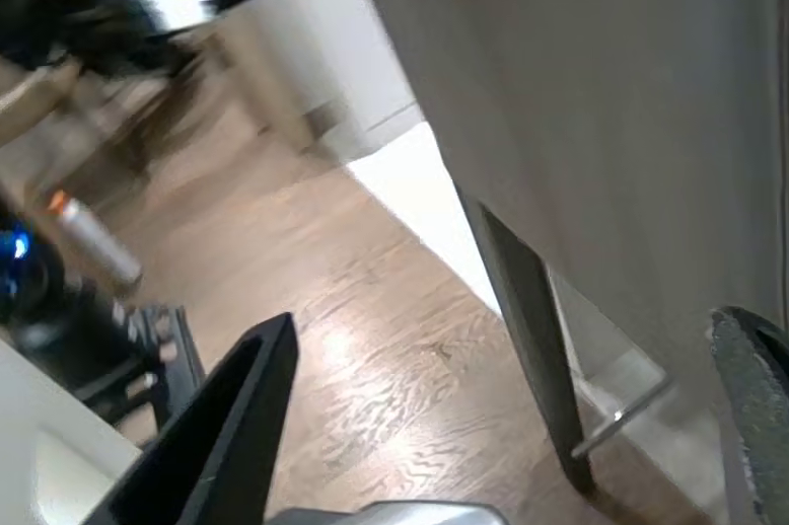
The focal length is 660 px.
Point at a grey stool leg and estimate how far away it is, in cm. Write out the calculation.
Location: (517, 272)
Edges: (514, 345), (560, 329)
Size in the image = sqrt((560 - 514)^2 + (345 - 329)^2) = 49 px
Actual size: about 5.0 cm
Distance = focal length * actual size / size in the image = 660 * 5.0 / 49 = 67.3 cm
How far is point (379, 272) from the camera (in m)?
1.364
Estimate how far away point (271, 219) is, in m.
1.656
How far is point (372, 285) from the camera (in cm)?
134.8
